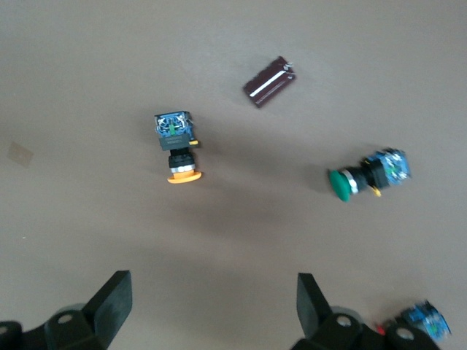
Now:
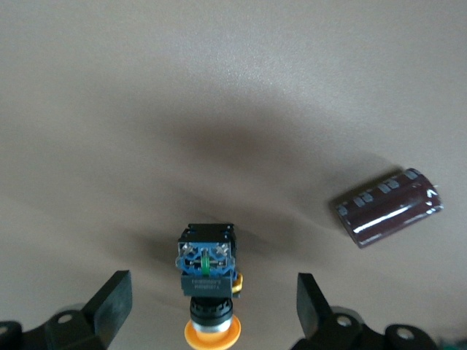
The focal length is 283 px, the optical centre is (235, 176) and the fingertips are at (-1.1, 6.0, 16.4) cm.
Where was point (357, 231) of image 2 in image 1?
[252, 95]
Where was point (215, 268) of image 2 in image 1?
[177, 130]
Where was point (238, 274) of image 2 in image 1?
[194, 138]
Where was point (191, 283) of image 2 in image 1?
[165, 141]
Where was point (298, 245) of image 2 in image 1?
[228, 118]
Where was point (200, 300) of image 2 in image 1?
[172, 152]
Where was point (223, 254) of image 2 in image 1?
[181, 120]
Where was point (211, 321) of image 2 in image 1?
[180, 164]
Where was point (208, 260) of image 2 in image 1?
[173, 125]
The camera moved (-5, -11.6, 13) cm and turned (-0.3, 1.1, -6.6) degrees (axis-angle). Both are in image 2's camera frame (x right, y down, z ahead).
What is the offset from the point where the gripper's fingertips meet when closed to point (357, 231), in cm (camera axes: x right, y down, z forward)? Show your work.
Match in image 1: (252, 95)
Lens distortion: small
With the camera's turn undone = (252, 95) rotated by (0.3, -1.1, 6.6) degrees = (256, 96)
Parallax in y = 96 - 231 = -135 px
Pixels from centre = 96 - 176 = -80 px
Depth = (focal length * move down - pixels from centre * move ahead) / parallax = (283 * (-11.6) - (-80) * 13) / (-135) = (-3282.8 - (-1040)) / (-135) = -2242.8 / (-135) = 16.6 cm
Right of the camera = (x - centre x) * depth / focal length = (357 - 235) * 16.6 / 283 = 7.2 cm
Down from the camera = (y - centre y) * depth / focal length = (231 - 176) * 16.6 / 283 = 3.2 cm
From the fingertips = (right, down, depth) - fingertips = (7.2, 3.2, 16.6) - (-1.1, 6.0, 16.4) = (8.3, -2.8, 0.2) cm
If I closed now, would that point be between the fingertips? no
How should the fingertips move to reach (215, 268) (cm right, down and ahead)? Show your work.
Match in image 1: (177, 130)
Lens distortion: small
With the camera's turn undone = (177, 130) rotated by (0.3, -1.1, 6.6) degrees = (177, 122)
Parallax in y = 122 - 268 = -146 px
Pixels from centre = 122 - 176 = -54 px
Depth = (focal length * move down - pixels from centre * move ahead) / parallax = (283 * (-11.6) - (-54) * 13) / (-146) = (-3282.8 - (-702)) / (-146) = -2580.8 / (-146) = 17.7 cm
Right of the camera = (x - centre x) * depth / focal length = (215 - 235) * 17.7 / 283 = -1.3 cm
Down from the camera = (y - centre y) * depth / focal length = (268 - 176) * 17.7 / 283 = 5.8 cm
From the fingertips = (right, down, depth) - fingertips = (-1.3, 5.8, 17.7) - (-1.1, 6.0, 16.4) = (-0.2, -0.2, 1.3) cm
If I closed now, would that point be between the fingertips? maybe
